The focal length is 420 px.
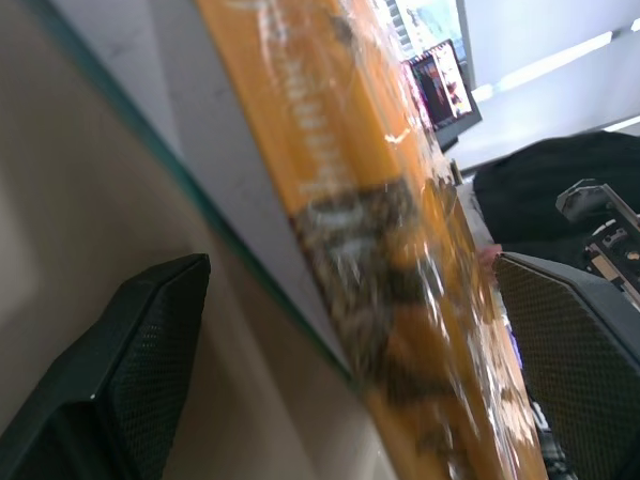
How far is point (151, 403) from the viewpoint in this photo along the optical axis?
68mm

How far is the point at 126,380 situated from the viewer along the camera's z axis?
61 mm

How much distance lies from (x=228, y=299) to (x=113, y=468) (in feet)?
0.15

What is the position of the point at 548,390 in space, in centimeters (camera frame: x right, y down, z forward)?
(4.3, 2.9, 8.0)

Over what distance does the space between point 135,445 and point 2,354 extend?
2.7cm

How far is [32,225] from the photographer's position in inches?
2.87

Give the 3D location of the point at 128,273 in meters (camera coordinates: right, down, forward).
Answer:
(-0.039, 0.007, 0.084)

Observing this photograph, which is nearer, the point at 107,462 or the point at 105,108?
the point at 107,462

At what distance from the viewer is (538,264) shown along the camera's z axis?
3.39 inches

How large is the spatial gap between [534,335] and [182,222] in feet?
0.25

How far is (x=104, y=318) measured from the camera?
6.6 cm

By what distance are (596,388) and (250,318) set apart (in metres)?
0.07

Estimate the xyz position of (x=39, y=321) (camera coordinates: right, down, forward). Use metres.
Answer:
(-0.048, 0.014, 0.071)

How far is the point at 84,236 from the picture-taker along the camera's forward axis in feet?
0.26

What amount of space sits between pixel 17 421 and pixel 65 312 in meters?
0.02

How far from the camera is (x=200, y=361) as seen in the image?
3.56 inches

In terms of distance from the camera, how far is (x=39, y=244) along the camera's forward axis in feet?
0.24

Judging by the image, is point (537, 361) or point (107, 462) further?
point (537, 361)

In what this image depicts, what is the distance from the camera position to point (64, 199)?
0.08 m
